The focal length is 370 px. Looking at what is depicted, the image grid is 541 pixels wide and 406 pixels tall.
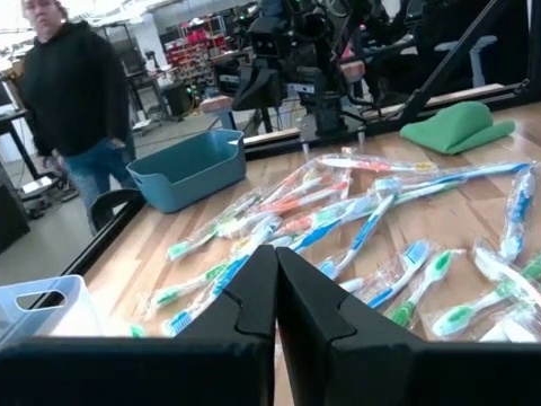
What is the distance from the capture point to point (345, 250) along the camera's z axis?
39.9 cm

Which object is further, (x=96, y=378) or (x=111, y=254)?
(x=111, y=254)

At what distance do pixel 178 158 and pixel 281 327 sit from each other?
66.4cm

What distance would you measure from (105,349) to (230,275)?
37.3 centimetres

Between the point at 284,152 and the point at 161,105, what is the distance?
4.916 m

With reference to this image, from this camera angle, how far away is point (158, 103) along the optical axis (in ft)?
17.026

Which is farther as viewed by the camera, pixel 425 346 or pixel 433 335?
pixel 433 335

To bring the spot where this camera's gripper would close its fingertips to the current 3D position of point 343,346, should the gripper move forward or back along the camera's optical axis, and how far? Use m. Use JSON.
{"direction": "back", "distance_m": 0.053}

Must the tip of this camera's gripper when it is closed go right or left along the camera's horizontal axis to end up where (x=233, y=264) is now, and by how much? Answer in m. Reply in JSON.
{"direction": "left", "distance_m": 0.044}

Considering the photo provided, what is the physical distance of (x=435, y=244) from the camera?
1.218ft

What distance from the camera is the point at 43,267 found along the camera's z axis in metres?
2.477

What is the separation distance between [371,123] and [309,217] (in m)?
0.335

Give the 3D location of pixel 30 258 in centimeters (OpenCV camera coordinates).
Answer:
(-185.1, 43.2, 267.1)

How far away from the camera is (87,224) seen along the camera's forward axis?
3.013 metres

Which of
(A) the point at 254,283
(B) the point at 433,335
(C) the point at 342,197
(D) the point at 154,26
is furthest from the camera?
(D) the point at 154,26

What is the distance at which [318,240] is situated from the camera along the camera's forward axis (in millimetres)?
434

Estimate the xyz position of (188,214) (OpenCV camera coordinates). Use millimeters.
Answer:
(-136, 20, 598)

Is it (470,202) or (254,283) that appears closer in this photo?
(254,283)

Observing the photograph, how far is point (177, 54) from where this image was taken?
500.4 centimetres

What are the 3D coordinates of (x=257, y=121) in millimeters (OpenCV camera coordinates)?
(-90, -546, 2447)

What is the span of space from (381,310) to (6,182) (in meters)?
3.746

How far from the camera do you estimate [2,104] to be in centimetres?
342.8

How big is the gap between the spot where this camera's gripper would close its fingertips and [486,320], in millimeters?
238

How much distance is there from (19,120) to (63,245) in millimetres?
1966

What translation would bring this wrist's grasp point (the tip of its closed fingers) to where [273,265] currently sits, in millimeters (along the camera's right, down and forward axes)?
(-1, -5, -20)

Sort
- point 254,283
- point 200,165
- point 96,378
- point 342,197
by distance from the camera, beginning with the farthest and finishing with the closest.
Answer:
1. point 200,165
2. point 342,197
3. point 254,283
4. point 96,378

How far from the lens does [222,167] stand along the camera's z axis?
0.638 meters
